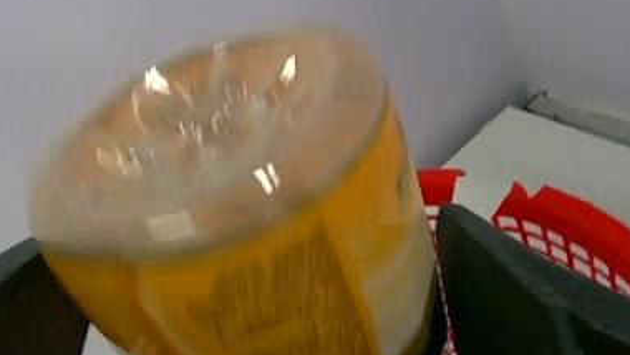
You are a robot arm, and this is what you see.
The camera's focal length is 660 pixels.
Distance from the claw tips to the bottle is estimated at 52 mm.
